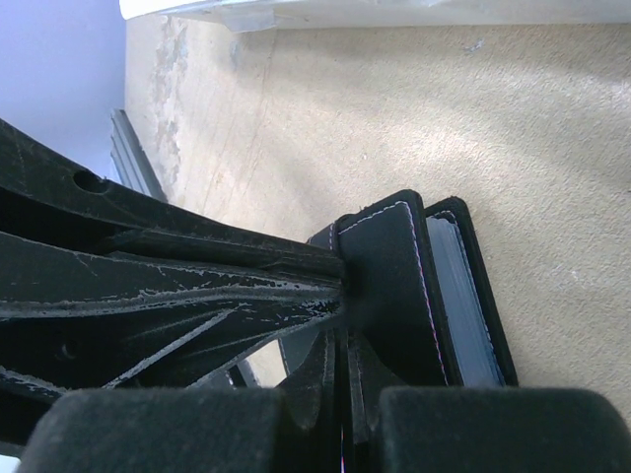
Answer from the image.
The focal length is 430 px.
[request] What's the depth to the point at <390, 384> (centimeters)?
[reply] around 8.8 centimeters
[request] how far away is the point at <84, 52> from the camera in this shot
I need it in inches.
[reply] around 22.3 inches
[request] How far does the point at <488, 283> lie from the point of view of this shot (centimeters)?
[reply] around 12.9 centimeters
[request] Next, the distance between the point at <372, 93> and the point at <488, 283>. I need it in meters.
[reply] around 0.088 meters
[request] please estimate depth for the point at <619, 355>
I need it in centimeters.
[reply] around 9.9 centimeters
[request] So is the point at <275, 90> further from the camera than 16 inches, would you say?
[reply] no
